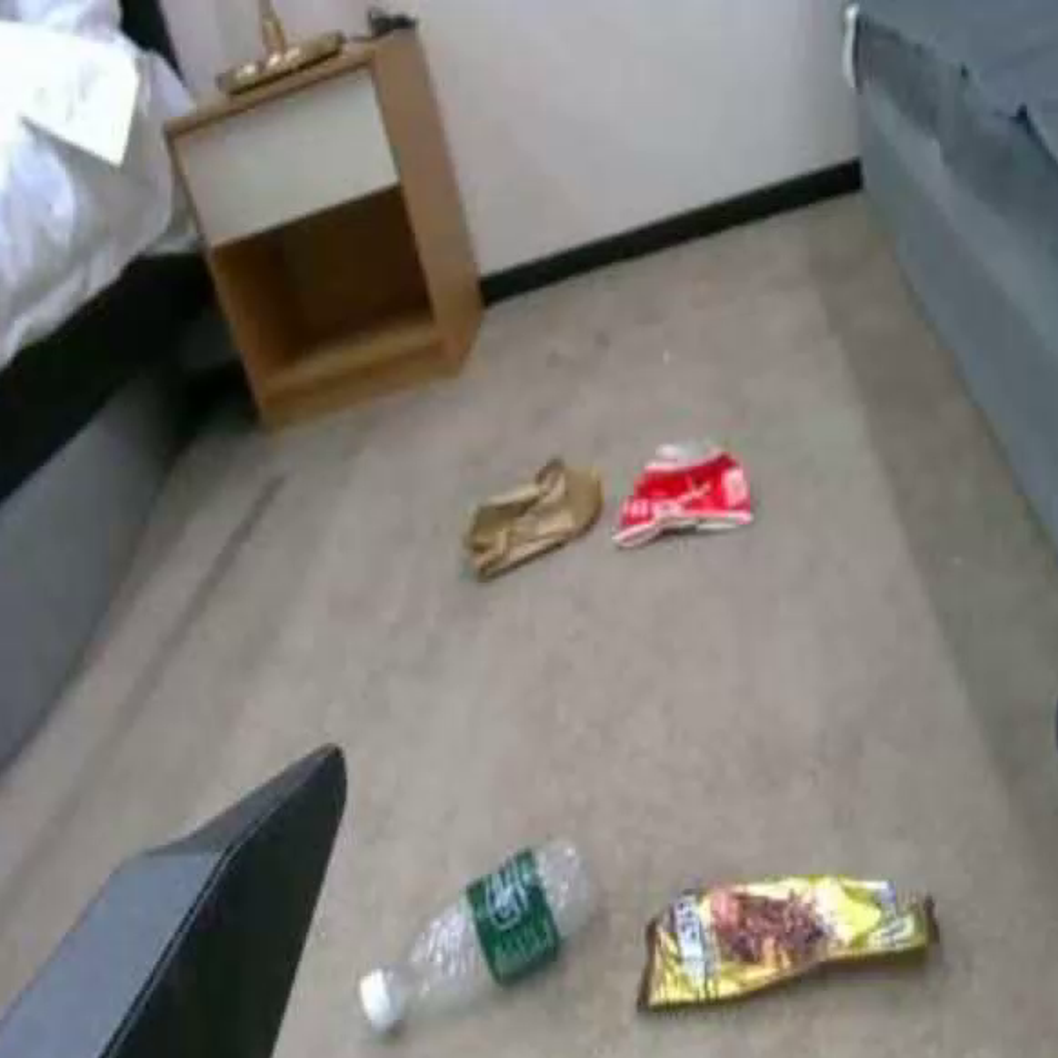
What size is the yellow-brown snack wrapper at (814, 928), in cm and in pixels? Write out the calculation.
Real size ≈ 19.7 cm
Edges: (649, 956), (931, 909)
Apparent size = √((931 - 649)² + (956 - 909)²) = 286 px
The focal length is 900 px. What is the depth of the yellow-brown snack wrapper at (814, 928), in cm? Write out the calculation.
Depth = focal length · real size / apparent size = 900 · 19.7 / 286 = 62.0 cm
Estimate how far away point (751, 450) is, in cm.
117.5
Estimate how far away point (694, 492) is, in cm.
108.8
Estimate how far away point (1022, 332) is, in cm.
78.0
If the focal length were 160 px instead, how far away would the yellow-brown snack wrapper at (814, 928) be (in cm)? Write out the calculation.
Depth = focal length · real size / apparent size = 160 · 19.7 / 286 = 11.0 cm
